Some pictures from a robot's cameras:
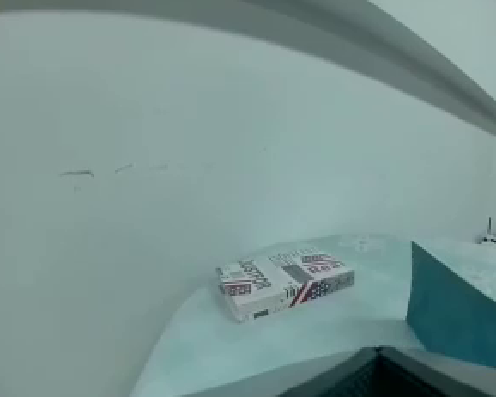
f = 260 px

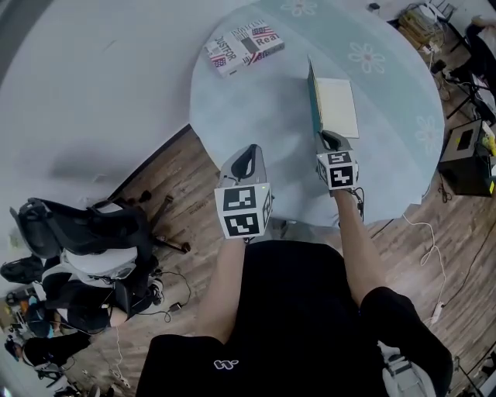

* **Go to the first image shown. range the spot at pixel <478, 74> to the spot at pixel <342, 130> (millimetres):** 908
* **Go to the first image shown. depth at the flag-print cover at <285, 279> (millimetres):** 500
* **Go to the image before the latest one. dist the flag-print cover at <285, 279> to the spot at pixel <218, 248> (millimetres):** 284
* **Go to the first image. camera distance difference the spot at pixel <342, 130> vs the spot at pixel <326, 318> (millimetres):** 442
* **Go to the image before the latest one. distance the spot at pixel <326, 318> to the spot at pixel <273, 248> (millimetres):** 379
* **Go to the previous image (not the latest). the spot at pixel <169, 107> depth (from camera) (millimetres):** 654
